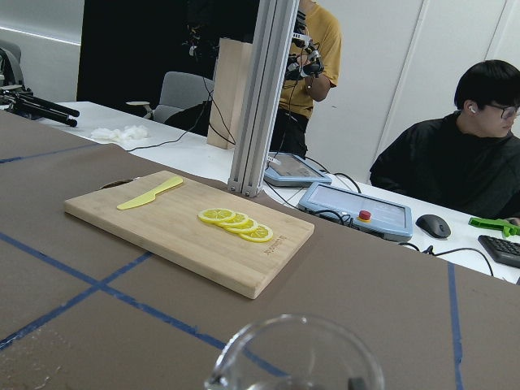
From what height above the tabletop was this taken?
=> 28.3 cm.
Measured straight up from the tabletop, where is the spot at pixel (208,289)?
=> 0.0 cm.
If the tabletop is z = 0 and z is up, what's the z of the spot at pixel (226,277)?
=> 1.5 cm.
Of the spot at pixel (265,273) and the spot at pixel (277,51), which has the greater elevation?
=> The spot at pixel (277,51).
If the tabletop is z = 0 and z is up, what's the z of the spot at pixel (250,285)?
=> 1.7 cm.
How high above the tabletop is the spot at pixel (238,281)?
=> 1.6 cm.
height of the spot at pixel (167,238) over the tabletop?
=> 1.8 cm.
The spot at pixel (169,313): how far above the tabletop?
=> 0.0 cm.
